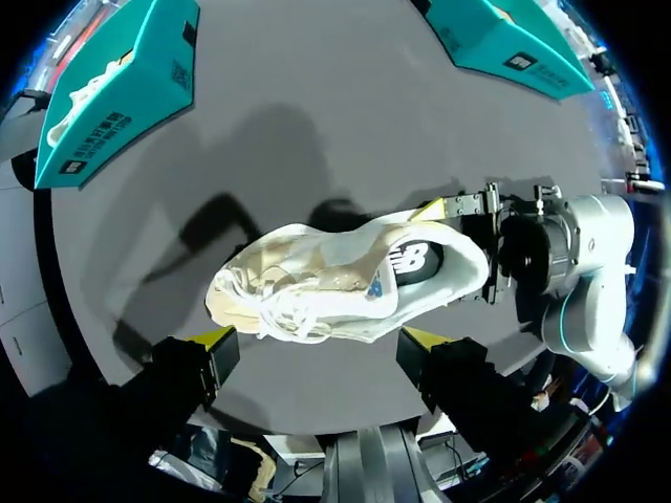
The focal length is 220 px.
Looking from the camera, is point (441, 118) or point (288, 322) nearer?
point (288, 322)

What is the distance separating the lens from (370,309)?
0.167 metres

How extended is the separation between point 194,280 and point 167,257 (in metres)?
0.058

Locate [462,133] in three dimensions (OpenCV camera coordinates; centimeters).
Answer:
(18.6, -16.1, 23.3)

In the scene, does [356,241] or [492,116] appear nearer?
[356,241]

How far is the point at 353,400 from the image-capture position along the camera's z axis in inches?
12.23

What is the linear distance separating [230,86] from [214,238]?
0.695ft

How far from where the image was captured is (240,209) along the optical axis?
0.826 ft

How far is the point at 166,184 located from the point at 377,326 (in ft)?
1.045

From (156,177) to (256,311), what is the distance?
0.820 feet

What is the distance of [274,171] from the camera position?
0.244 m

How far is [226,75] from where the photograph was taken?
0.702 feet

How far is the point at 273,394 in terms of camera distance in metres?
0.306

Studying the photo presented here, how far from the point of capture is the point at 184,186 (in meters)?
0.244

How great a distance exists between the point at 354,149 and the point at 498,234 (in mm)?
187

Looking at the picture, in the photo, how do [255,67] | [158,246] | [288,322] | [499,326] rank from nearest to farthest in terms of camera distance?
[288,322]
[255,67]
[158,246]
[499,326]

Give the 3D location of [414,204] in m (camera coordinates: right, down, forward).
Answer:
(0.105, -0.056, 0.253)

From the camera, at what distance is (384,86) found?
222mm

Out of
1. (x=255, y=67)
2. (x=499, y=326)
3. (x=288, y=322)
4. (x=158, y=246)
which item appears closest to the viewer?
(x=288, y=322)

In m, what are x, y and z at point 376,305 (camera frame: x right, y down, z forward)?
(0.038, 0.042, 0.166)

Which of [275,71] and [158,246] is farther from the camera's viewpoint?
[158,246]

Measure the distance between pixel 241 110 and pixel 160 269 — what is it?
25.5cm

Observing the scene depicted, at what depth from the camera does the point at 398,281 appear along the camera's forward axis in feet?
0.760
